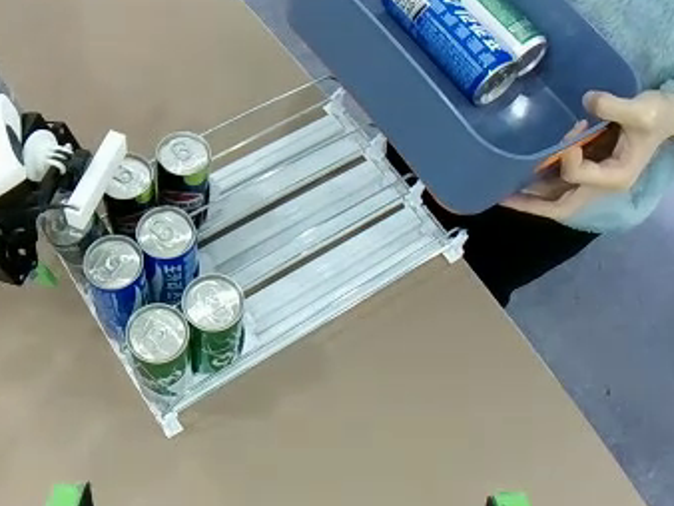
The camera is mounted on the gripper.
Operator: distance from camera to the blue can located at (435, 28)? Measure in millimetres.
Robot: 609 millimetres
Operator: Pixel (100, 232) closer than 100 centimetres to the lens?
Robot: Yes
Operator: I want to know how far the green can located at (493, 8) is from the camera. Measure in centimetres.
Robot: 60.3 centimetres
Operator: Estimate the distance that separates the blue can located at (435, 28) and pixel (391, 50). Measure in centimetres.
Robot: 8.6 centimetres
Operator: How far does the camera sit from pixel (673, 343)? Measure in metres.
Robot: 1.870 metres
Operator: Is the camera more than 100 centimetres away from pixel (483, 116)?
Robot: No
